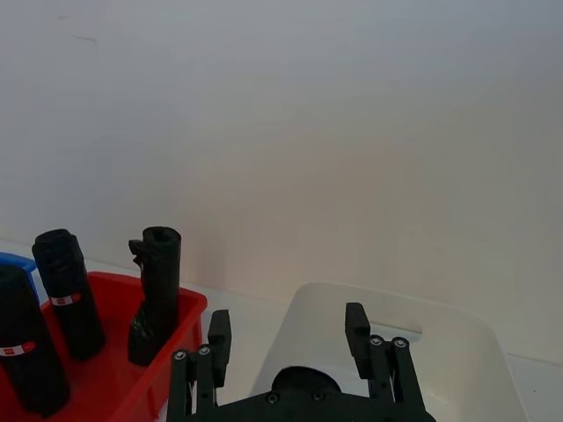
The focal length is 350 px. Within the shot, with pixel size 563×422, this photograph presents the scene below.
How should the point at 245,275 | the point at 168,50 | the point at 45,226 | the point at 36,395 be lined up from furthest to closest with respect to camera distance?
the point at 45,226 → the point at 245,275 → the point at 168,50 → the point at 36,395

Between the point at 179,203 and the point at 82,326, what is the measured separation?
0.199 meters

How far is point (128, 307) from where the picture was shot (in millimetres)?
460

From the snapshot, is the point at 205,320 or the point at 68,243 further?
the point at 205,320

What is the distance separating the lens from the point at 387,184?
40.2 centimetres

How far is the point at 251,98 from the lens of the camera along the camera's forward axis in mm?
408

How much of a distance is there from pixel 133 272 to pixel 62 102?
280 mm

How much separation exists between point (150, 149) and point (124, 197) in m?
0.101

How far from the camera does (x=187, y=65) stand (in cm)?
41.3

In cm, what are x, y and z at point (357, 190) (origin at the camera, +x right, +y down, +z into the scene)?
(9.3, -2.6, 41.6)

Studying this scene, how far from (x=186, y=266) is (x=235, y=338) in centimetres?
15.3

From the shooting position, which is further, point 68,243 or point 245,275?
point 245,275

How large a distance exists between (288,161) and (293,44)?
13.1cm

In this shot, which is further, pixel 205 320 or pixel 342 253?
pixel 205 320

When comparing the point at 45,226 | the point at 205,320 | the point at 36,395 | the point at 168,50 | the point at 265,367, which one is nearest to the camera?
the point at 265,367

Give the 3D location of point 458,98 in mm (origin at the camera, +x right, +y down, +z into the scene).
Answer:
(179, -113, 344)

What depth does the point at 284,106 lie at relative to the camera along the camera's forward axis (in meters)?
0.401

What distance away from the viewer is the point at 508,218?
0.377 m

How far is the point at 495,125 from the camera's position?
34.4 centimetres

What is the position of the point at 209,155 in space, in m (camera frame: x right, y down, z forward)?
(-0.092, -0.075, 0.457)

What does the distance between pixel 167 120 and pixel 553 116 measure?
428 mm

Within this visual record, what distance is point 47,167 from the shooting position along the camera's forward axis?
21.77 inches

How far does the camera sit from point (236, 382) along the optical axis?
1.312 feet
